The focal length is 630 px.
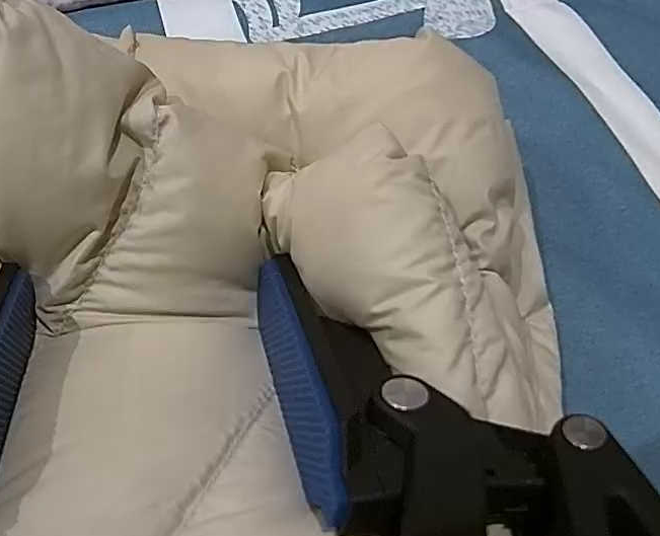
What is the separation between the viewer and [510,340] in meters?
0.112

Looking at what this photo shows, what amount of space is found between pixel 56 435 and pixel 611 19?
0.246 metres

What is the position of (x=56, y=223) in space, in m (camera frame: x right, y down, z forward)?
(-0.049, -0.007, 0.106)

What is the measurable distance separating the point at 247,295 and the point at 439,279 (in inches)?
1.55

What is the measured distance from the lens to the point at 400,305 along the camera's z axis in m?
0.103

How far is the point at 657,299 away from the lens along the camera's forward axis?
0.534 feet

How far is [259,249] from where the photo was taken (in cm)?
12.1

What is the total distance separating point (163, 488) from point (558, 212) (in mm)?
135

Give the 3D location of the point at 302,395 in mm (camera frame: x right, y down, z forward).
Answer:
(-3, 19, 93)

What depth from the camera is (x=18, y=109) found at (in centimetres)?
9.8

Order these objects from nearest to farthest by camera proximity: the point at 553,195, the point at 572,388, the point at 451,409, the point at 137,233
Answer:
1. the point at 451,409
2. the point at 137,233
3. the point at 572,388
4. the point at 553,195

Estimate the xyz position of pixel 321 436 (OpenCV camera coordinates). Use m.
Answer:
(0.000, 0.023, 0.084)

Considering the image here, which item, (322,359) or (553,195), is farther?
(553,195)

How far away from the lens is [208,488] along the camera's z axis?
94mm

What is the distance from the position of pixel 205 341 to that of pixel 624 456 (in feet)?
0.247

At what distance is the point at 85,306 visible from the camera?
0.113 meters

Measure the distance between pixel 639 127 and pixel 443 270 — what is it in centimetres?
13.7

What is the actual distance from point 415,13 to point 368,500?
0.646ft

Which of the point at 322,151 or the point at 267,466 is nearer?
the point at 267,466

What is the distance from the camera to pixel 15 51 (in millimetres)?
96

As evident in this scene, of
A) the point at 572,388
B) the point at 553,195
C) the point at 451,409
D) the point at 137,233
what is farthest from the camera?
the point at 553,195

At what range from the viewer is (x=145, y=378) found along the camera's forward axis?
0.106m
